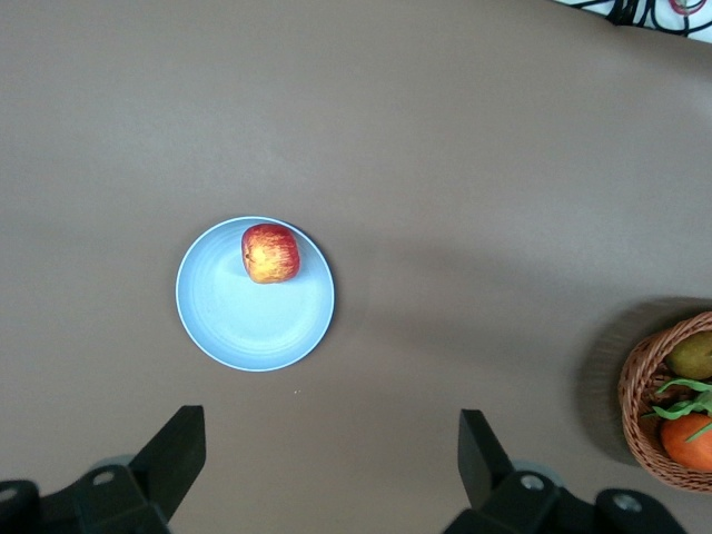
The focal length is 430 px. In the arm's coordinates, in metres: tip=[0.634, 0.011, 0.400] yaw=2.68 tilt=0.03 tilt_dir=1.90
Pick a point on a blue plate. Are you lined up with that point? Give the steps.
Blue plate: pixel (256, 327)
Going straight down, the gripper lands at: (344, 284)
Error right in the image ≈ -0.118 m
Error up in the image ≈ -0.055 m
Image right, in the arm's axes = (cos(yaw), sin(yaw)) = (cos(2.68), sin(2.68)) = (-0.895, 0.445)
Image up, in the arm's axes = (-sin(yaw), cos(yaw)) = (-0.445, -0.895)
Move = error right * image right + error up * image up = -0.118 * (-0.895, 0.445) + (-0.055) * (-0.445, -0.895) = (0.130, -0.003) m
Goal = tip + move = (0.634, 0.011) + (0.130, -0.003) = (0.764, 0.008) m
Distance to move = sqrt(0.130^2 + (-0.003)^2) = 0.130 m
Lined up (within 0.02 m)? 0.130 >= 0.02, so no
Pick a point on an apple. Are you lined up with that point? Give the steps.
Apple: pixel (270, 250)
Going straight down, the gripper lands at: (344, 284)
Error right in the image ≈ -0.082 m
Error up in the image ≈ 0.051 m
Image right, in the arm's axes = (cos(yaw), sin(yaw)) = (cos(2.68), sin(2.68)) = (-0.895, 0.445)
Image up, in the arm's axes = (-sin(yaw), cos(yaw)) = (-0.445, -0.895)
Move = error right * image right + error up * image up = -0.082 * (-0.895, 0.445) + 0.051 * (-0.445, -0.895) = (0.051, -0.082) m
Goal = tip + move = (0.634, 0.011) + (0.051, -0.082) = (0.685, -0.071) m
Distance to move = sqrt(0.051^2 + (-0.082)^2) = 0.097 m
Lined up (within 0.02 m)? 0.097 >= 0.02, so no
